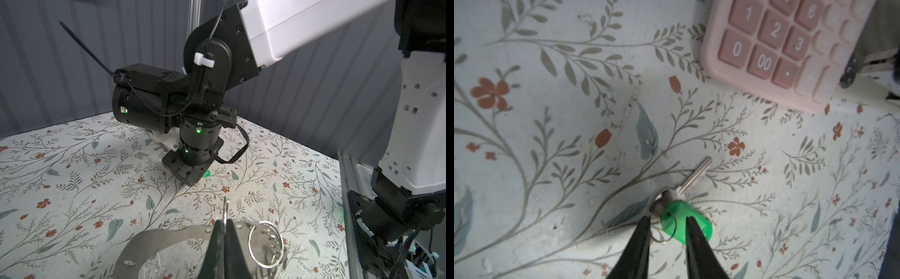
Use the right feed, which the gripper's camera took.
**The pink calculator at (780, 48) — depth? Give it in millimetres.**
97 millimetres

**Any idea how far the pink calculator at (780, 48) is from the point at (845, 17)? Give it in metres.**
0.056 metres

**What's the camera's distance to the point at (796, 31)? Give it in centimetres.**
9.5 centimetres

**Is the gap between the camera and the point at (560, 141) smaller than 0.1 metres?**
yes

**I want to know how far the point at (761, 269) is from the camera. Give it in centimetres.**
15.2 centimetres

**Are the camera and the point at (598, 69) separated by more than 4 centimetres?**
yes

